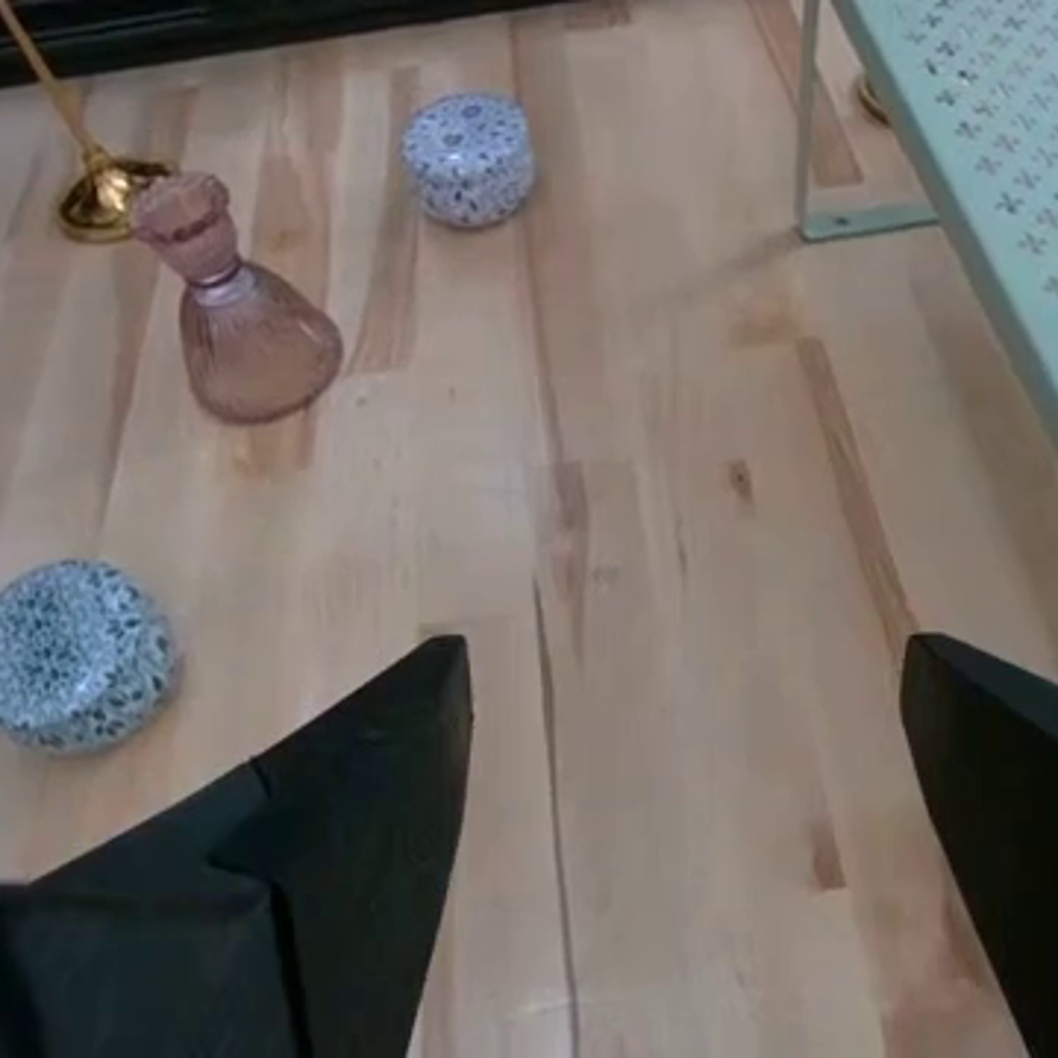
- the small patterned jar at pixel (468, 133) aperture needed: 57 mm.
